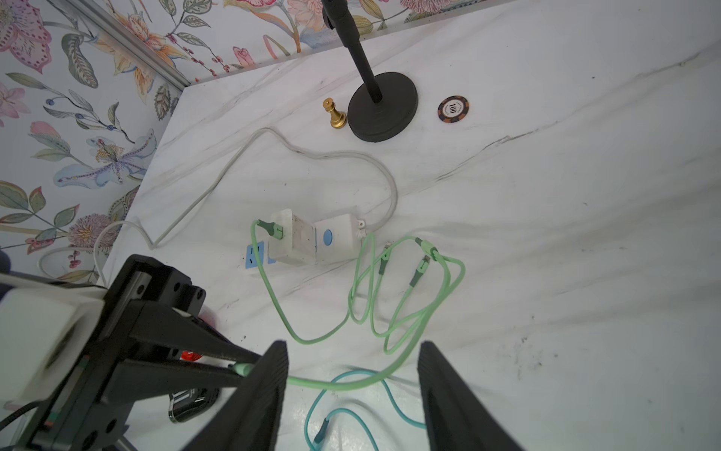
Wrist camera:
Question: Looking down from my wrist, is the white power strip seen at (336,238) off to my left?
Answer: Yes.

Question: In the approach direction, what's the distance between the fingertips and the white power strip seen at (336,238)?
Answer: 21.6 centimeters.

Question: How much approach distance remains between the fingertips and the white adapter seen at (288,234)?
Answer: 18.7 centimeters.

Question: how much do we shift the wrist sideways to center the fingers on the white adapter seen at (288,234)
Answer: Left 7.5 centimeters.

